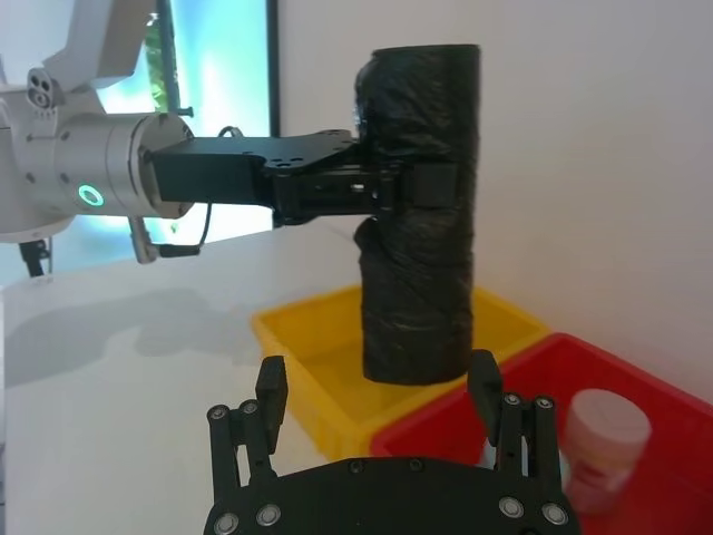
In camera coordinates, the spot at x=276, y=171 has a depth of 18.1 cm.
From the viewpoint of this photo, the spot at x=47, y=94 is 23.0 cm away.
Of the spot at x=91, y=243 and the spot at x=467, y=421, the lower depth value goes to the spot at x=467, y=421.
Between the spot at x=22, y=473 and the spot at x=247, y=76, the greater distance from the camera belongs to the spot at x=247, y=76.
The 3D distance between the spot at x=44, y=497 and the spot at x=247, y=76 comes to 92.5 cm.
